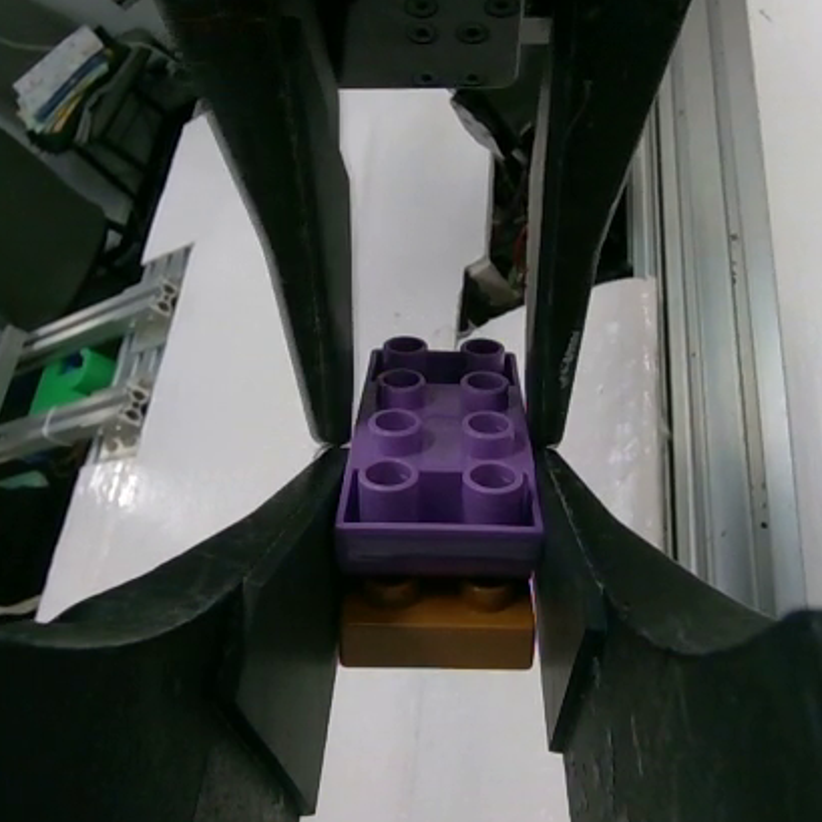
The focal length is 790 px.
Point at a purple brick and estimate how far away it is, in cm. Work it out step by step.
Location: (441, 479)
Edge pixels: (350, 457), (531, 457)
Size in pixels = 531 - 350 = 181 px
True size ~ 3.0 cm
Distance from the camera = focal length * true size / size in pixels = 790 * 3.0 / 181 = 13.1 cm
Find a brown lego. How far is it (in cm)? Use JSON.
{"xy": [400, 622], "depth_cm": 12.3}
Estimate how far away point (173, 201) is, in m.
0.902
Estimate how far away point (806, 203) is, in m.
0.442
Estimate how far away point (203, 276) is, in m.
0.788
